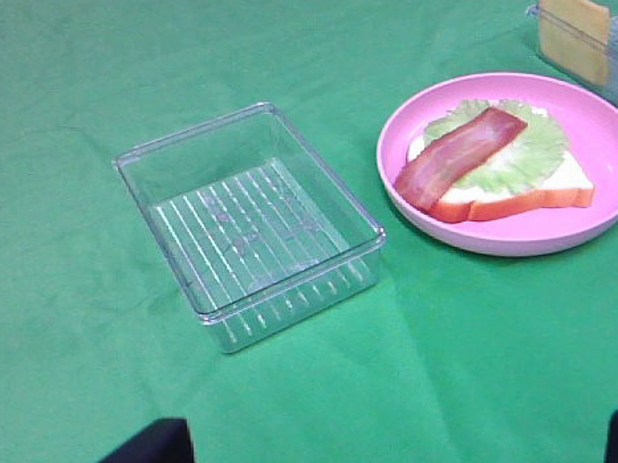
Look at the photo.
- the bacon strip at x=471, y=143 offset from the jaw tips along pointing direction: 42.9cm
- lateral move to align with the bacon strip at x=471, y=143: right: 6.6cm
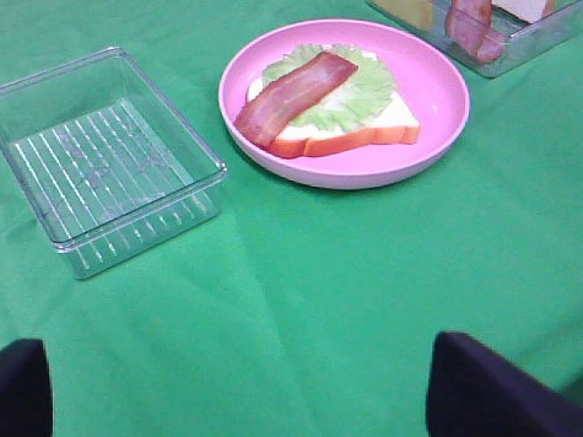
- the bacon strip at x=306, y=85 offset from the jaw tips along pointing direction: 42.7cm
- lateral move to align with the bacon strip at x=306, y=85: right: 6.6cm
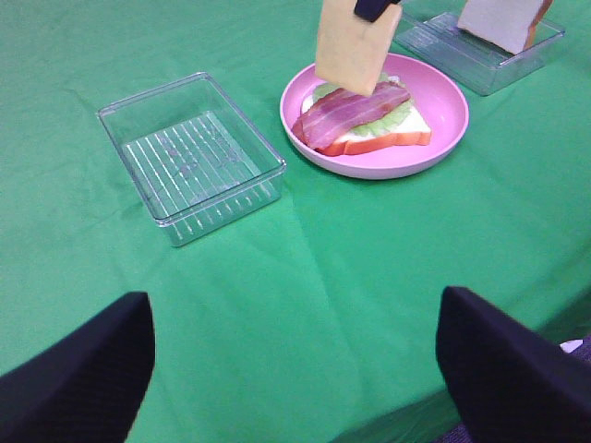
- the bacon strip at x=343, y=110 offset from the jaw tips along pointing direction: 41.2cm
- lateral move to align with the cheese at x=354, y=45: right: 6.1cm
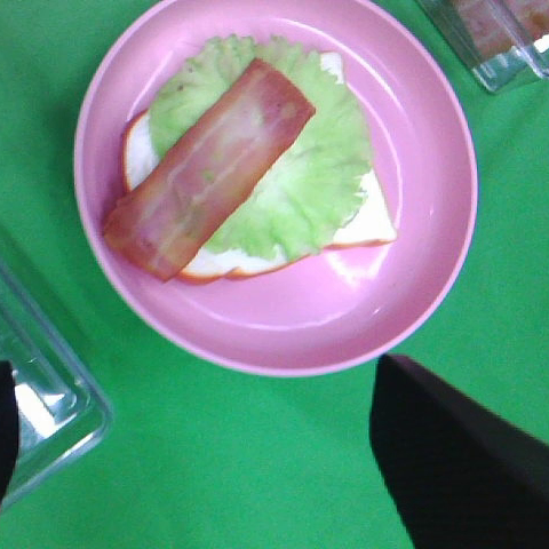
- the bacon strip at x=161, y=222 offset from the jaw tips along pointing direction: 15.9cm
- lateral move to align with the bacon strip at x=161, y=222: left: 1.3cm
